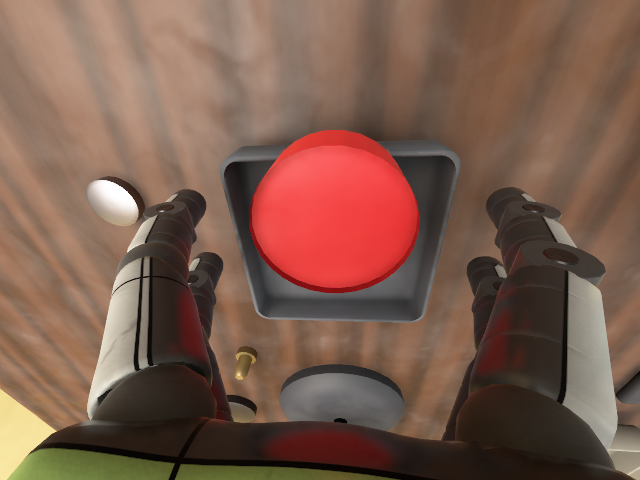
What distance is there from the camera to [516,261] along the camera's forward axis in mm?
73

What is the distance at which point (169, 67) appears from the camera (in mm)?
146

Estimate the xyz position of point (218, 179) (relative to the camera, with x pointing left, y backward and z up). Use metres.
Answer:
(0.069, -0.179, 0.041)

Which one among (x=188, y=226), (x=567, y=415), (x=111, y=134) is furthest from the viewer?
(x=111, y=134)

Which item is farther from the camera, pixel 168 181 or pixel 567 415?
pixel 168 181

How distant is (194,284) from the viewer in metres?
0.123

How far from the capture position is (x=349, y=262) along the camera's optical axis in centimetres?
12.9

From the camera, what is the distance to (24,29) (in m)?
0.141

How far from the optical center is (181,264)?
0.082 metres

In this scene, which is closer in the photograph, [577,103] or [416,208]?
[416,208]

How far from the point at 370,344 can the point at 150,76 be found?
0.271m

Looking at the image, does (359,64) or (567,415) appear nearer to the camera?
(567,415)

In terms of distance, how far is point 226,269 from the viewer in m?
0.223

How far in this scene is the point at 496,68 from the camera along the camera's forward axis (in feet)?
0.443

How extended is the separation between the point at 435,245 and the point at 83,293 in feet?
1.034

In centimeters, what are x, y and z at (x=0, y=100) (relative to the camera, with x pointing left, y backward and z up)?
(19.6, -16.2, 8.6)

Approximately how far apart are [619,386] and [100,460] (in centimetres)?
42.9

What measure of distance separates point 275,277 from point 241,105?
0.118m

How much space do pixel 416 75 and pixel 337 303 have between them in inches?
6.06

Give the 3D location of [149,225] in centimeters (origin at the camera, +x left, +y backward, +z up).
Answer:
(6.1, -9.4, 0.5)

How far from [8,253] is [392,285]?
1.087ft

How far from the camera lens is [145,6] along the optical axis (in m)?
0.132

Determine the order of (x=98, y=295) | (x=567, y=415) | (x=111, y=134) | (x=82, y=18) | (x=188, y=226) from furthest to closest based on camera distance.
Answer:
(x=98, y=295)
(x=111, y=134)
(x=82, y=18)
(x=188, y=226)
(x=567, y=415)
